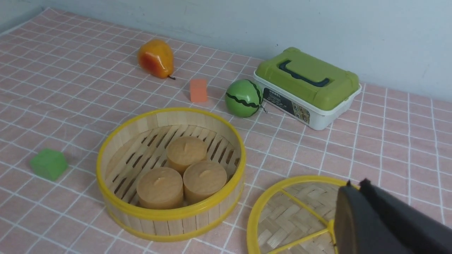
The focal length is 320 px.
The breadth of the basket seen at 132,149 is about 0.211 m.
